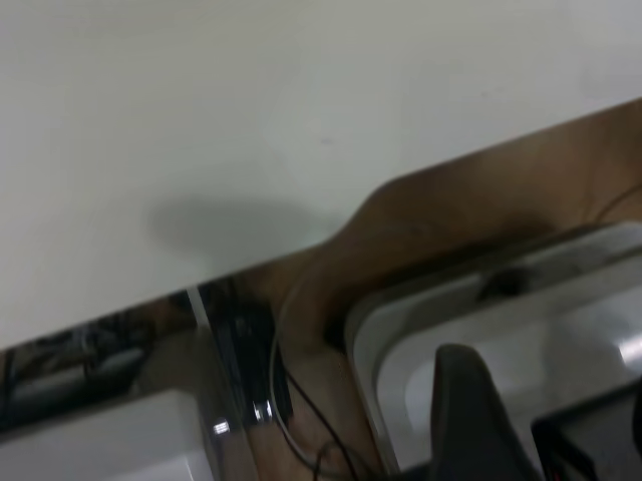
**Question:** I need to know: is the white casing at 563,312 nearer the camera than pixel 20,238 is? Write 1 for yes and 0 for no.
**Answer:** 0

